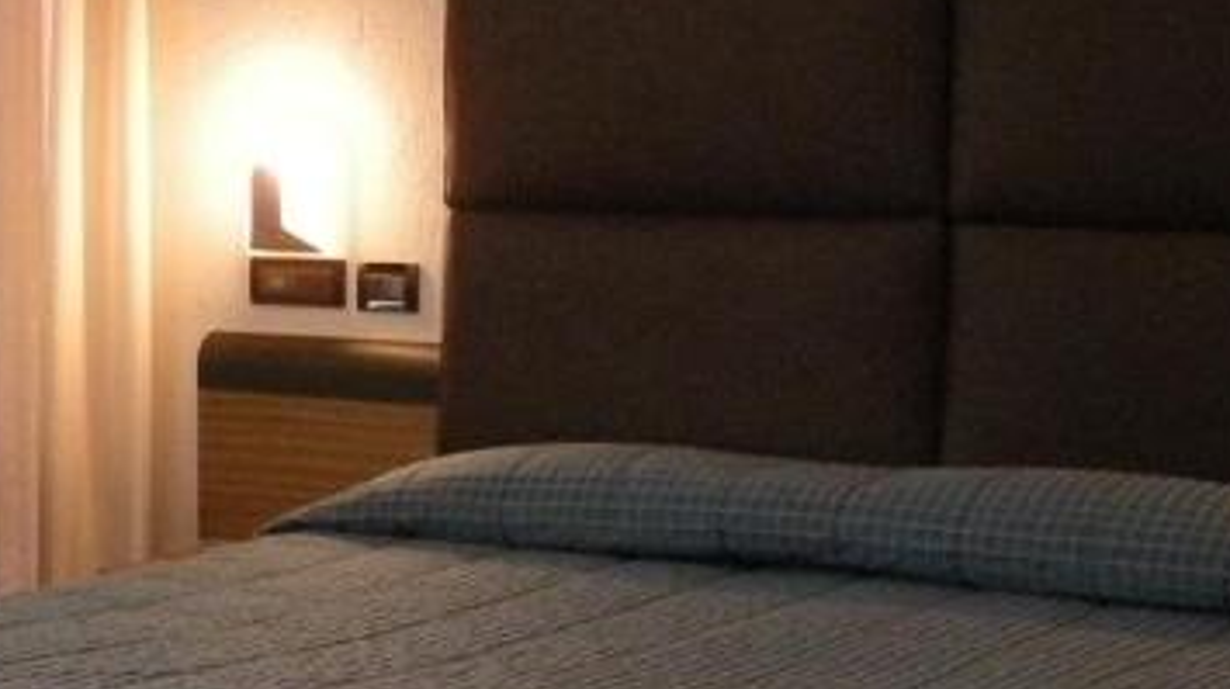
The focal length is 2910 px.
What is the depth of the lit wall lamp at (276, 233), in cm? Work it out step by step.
Edges: (267, 158), (267, 308)
Physical span ~ 25.2 cm
Span in pixels = 308 - 158 = 150 px
Depth = focal length * physical span / span in pixels = 2910 * 25.2 / 150 = 488.9 cm
